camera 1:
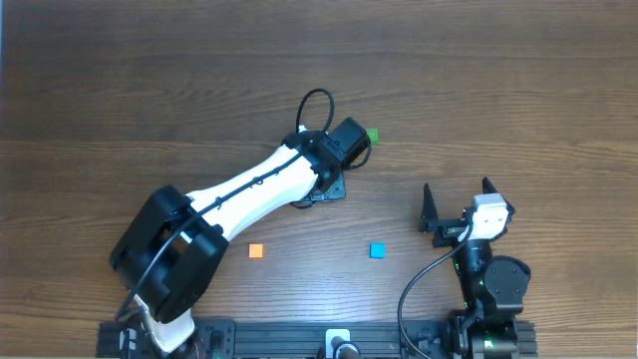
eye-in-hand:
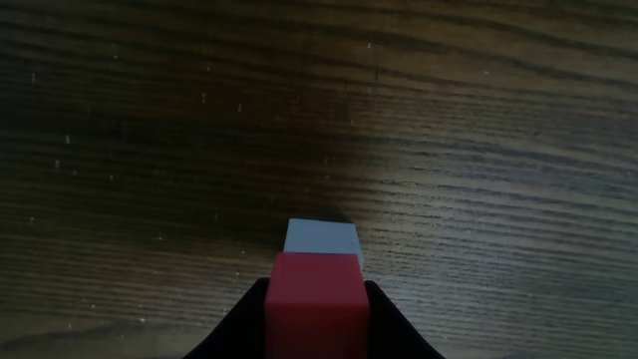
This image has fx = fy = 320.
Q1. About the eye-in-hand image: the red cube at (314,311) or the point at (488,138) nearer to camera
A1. The red cube at (314,311) is closest.

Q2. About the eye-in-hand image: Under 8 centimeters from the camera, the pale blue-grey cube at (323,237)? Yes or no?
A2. no

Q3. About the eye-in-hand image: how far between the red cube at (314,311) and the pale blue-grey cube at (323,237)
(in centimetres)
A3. They're about 3.8 centimeters apart.

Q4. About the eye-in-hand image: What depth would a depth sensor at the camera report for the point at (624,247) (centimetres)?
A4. It's roughly 12.9 centimeters from the lens.

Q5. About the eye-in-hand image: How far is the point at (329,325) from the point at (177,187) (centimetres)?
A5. approx 7.8 centimeters

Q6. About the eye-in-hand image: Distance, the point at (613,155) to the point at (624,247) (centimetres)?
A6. My estimate is 4.0 centimeters.

